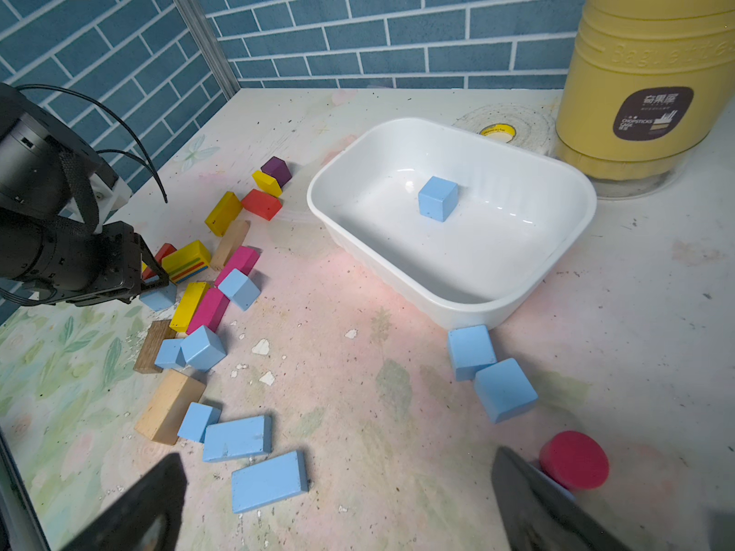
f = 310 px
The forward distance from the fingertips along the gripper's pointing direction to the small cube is 151 millimetres.
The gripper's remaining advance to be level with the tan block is 158 millimetres.
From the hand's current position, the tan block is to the left.
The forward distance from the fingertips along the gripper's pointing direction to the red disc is 63 millimetres.
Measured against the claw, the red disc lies right.
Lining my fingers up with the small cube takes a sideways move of 131 millimetres to the left.
